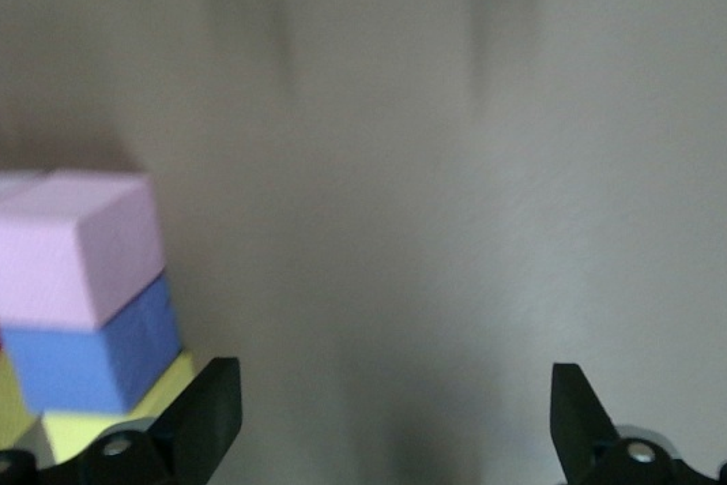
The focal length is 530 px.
Is the statement 'the yellow block near column 70, row 432 is to the right of the gripper, as the camera sees it' true or false? Format: JSON
Answer:
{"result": "false"}
If the photo were mistakenly rotated 180 degrees and then flipped top-to-bottom, which side of centre would the purple block near column 76, row 244 be on, left or right? Format: JSON
Answer:
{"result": "right"}
If this image were spun half a turn, would the gripper appear right of the purple block near column 76, row 244? Format: JSON
Answer:
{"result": "no"}
Shifting the gripper to the camera's left: is that moving closer to the yellow block near column 70, row 432? Format: JSON
Answer:
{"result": "yes"}
